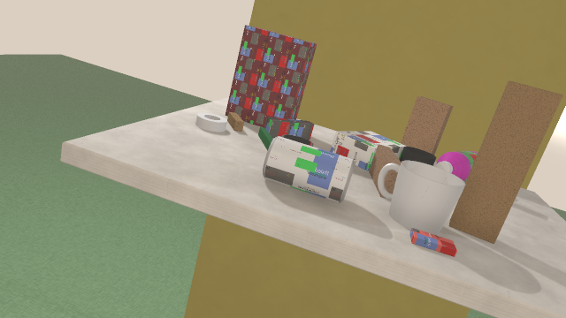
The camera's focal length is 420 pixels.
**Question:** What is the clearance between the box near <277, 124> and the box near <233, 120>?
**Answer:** ~1.8 in

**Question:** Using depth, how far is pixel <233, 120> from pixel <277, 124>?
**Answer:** ~3.5 in

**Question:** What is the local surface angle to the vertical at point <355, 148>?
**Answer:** ~0 degrees

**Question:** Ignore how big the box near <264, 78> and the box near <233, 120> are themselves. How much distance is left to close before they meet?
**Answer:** ~1.2 in

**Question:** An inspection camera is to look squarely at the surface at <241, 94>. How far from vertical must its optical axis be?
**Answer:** ~90 degrees

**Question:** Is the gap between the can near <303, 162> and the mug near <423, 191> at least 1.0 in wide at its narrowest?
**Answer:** yes

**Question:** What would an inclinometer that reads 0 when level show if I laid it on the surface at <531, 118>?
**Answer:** ~90 degrees

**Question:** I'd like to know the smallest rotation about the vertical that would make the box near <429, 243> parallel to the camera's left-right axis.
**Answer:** ~12 degrees

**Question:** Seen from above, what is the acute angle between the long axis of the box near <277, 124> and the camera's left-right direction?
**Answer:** ~35 degrees

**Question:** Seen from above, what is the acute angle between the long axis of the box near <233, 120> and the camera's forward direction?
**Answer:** ~24 degrees

